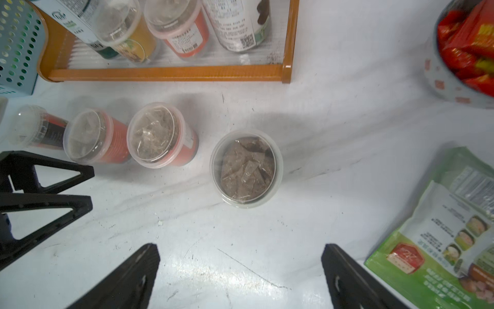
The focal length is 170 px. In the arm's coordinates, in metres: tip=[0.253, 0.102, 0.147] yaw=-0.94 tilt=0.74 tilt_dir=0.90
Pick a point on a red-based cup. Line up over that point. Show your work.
Red-based cup: at (95, 142)
Going straight down, the gripper lands at: (265, 223)
Error right in the picture ≈ -0.226 m
Error up in the picture ≈ 0.098 m
Picture right, in the arm's axes = (cos(yaw), sin(yaw)) = (cos(-0.94), sin(-0.94)) = (0.590, -0.808)
Picture up, in the arm's axes = (-sin(yaw), cos(yaw)) = (0.808, 0.590)
Move = error right × picture right + error up × picture up = -0.226 × (0.590, -0.808) + 0.098 × (0.808, 0.590) = (-0.054, 0.240) m
New position = tip + move = (0.253, 0.102) + (-0.054, 0.240) = (0.199, 0.342) m
Length of the move = √((-0.054)² + 0.240²) = 0.246 m
Lined up before moving (within 0.02 m)? 0.246 ≥ 0.02, so no
